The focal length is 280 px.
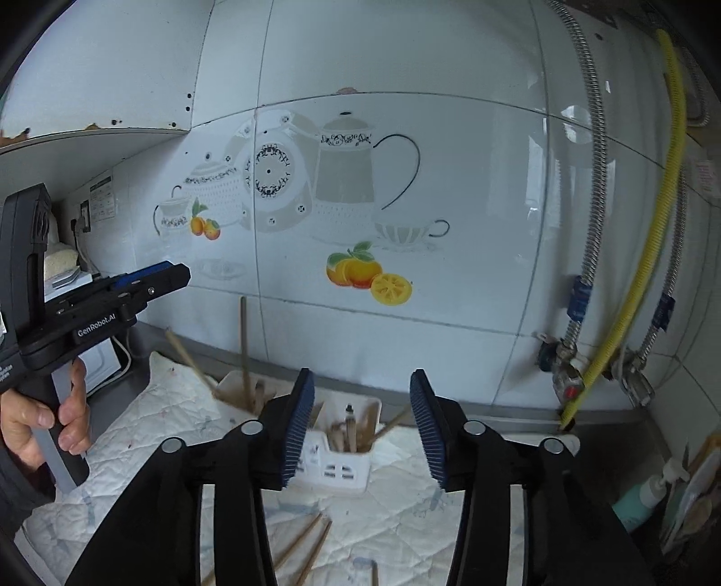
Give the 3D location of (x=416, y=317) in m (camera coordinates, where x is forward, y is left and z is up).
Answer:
(0.313, -0.065, -0.012)

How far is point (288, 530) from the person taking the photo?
255 millimetres

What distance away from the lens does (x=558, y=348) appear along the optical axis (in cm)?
25.0

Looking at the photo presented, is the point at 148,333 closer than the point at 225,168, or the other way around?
the point at 225,168

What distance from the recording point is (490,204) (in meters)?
0.24

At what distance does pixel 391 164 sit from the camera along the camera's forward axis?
255mm

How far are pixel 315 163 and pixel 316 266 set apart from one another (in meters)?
0.12

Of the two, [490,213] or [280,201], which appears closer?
[490,213]

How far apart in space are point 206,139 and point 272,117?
112 millimetres

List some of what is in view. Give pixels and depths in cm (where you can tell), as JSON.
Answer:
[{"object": "quilted white cloth", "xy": [388, 510], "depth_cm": 29.3}, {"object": "teal pump bottle", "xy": [649, 492]}, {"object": "white appliance", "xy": [96, 365]}]

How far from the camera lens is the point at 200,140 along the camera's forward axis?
29.2 centimetres

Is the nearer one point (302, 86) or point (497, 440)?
point (497, 440)

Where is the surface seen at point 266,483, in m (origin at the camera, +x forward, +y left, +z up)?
(0.067, 0.027, -0.052)

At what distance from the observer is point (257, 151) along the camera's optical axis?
283 millimetres

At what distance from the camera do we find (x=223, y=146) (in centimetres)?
28.9

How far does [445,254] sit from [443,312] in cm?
6.6

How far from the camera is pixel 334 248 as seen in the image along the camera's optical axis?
12.10 inches

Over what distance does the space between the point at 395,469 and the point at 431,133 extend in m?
0.43
